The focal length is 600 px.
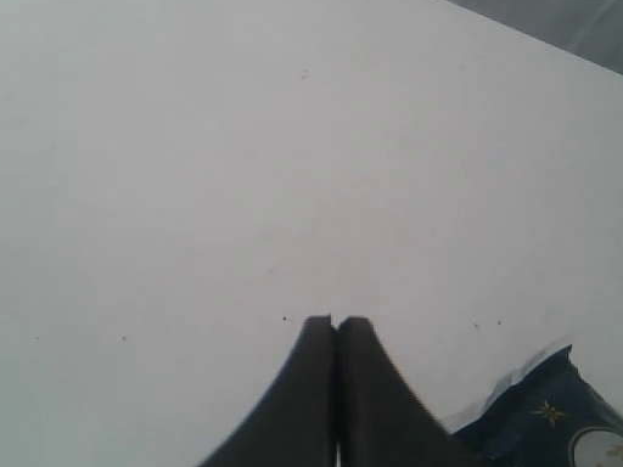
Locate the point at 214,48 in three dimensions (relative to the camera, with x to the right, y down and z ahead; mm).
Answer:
(-81, -156, 499)

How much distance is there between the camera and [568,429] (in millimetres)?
259

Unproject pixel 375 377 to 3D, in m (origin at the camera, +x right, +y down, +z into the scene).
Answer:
(0.010, 0.022, 0.092)

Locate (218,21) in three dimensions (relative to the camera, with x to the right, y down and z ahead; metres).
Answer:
(-0.084, -0.192, 0.535)

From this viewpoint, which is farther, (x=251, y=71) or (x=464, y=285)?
(x=251, y=71)

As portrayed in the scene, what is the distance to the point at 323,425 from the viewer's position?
81 mm

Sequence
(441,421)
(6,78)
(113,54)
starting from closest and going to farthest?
(441,421) < (6,78) < (113,54)

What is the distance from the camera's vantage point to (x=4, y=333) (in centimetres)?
27.2

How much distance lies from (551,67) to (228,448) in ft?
2.101

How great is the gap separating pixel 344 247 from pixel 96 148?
0.164m

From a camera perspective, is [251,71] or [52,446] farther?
[251,71]

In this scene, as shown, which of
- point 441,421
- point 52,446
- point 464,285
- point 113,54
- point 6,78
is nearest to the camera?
point 52,446

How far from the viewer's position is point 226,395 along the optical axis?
27.2 cm

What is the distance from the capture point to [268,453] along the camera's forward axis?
0.241ft

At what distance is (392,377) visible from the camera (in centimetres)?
9.3

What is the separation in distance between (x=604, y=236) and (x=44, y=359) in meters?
0.364

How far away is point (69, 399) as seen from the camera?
0.257 m

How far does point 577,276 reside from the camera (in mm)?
386

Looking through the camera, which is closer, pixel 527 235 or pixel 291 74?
pixel 527 235

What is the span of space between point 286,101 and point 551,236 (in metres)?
0.219

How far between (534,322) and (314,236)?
0.447 ft

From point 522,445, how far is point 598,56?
2.197ft

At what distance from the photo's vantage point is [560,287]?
1.228 ft
